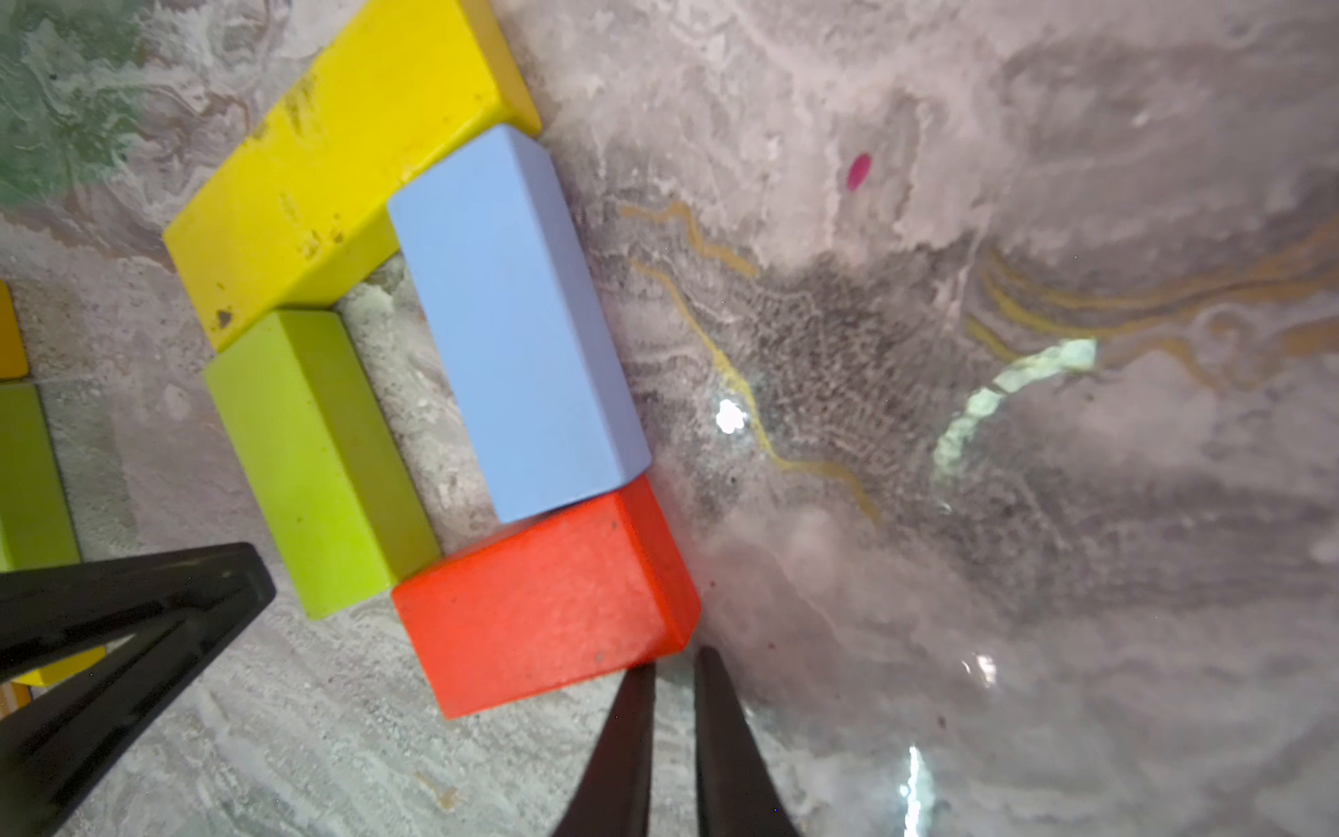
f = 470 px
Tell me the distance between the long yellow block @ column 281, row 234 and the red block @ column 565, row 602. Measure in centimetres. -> approximately 9.0 cm
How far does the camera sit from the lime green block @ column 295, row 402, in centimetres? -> approximately 10.1 cm
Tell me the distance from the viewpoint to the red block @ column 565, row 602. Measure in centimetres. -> approximately 8.7 cm
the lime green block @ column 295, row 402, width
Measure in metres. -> approximately 0.032 m
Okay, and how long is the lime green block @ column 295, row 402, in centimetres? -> approximately 6.0 cm
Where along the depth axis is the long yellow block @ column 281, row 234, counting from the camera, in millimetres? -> approximately 96 mm
